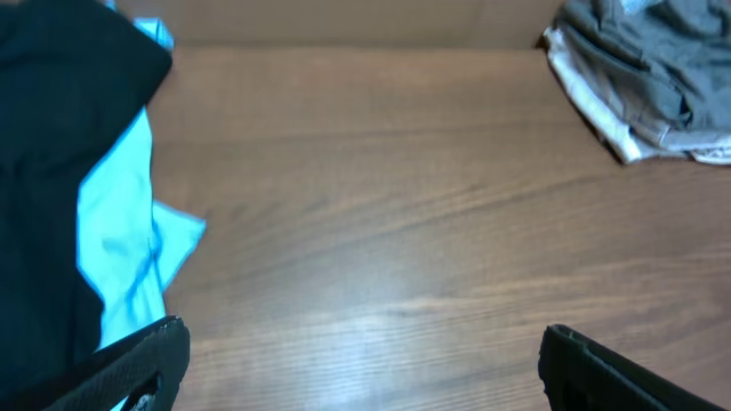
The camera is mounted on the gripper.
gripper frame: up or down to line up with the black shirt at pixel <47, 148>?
Down
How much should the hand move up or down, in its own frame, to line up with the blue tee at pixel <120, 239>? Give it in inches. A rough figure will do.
Down 4 in
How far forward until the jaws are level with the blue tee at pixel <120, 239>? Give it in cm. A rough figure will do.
20 cm
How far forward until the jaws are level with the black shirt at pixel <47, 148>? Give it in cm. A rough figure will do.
26 cm
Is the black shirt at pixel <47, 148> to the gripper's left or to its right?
Left
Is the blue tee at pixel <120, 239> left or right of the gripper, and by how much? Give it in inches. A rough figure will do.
Left 8 in
